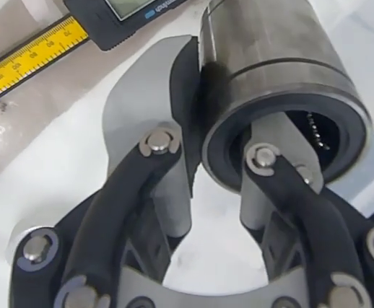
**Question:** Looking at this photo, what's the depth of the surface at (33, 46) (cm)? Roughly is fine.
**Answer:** 17cm or so.

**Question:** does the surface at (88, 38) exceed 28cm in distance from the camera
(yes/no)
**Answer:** No

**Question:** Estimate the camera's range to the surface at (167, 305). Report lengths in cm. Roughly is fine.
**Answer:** Close to 7cm.

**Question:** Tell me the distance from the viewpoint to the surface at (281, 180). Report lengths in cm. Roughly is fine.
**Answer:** Around 9cm.

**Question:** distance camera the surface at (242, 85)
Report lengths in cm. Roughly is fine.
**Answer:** Approximately 10cm.

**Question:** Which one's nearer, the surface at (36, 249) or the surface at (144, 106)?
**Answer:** The surface at (36, 249) is closest.

